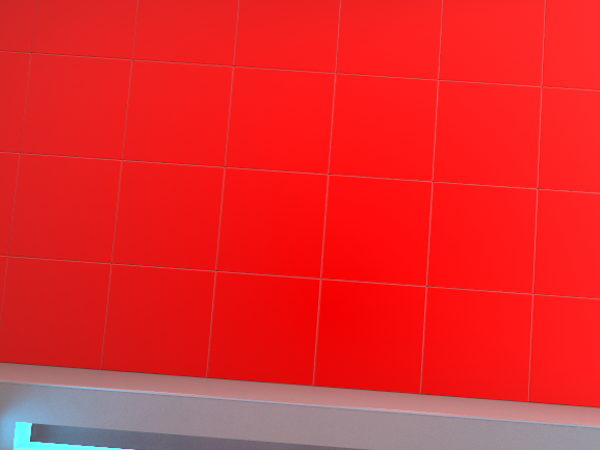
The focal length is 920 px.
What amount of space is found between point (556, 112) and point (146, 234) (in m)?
2.06

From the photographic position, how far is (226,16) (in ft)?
14.8

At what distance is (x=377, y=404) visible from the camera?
3.70 meters

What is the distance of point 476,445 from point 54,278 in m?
2.13

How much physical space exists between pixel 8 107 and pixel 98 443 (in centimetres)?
174

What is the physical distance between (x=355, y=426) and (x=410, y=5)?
2.10m

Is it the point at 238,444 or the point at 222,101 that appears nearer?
the point at 238,444

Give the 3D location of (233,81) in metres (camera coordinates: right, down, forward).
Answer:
(-0.32, -0.70, 4.47)

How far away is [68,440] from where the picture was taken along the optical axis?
3.76 m

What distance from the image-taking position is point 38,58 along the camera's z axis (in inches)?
178

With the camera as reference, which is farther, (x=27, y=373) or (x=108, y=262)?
(x=108, y=262)

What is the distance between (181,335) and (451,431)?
1.45m

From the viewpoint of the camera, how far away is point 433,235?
14.3ft

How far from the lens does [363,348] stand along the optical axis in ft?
14.2

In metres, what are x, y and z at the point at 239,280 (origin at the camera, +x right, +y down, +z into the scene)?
(-0.29, 0.26, 4.39)

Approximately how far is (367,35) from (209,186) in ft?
3.49

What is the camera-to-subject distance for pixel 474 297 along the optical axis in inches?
171

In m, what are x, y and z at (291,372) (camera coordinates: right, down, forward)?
(-0.04, 0.69, 4.34)

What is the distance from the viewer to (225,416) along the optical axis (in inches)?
140

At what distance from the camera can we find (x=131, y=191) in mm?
4444

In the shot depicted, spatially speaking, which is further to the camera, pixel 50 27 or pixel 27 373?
pixel 50 27
